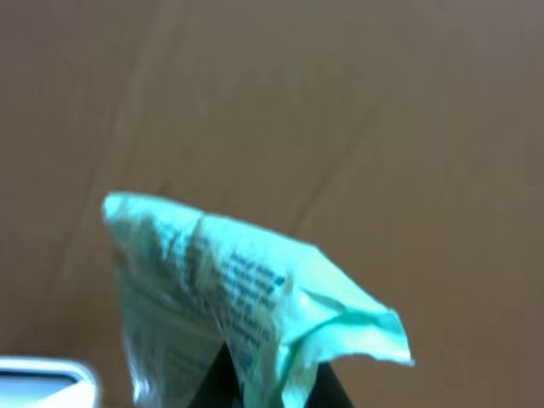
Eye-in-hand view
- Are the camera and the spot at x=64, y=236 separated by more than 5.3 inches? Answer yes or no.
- Yes
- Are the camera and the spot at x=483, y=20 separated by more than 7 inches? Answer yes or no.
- Yes
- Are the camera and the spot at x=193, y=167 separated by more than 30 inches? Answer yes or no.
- No
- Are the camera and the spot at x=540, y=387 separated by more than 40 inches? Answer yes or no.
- No
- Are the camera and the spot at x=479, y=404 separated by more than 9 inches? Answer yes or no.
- Yes
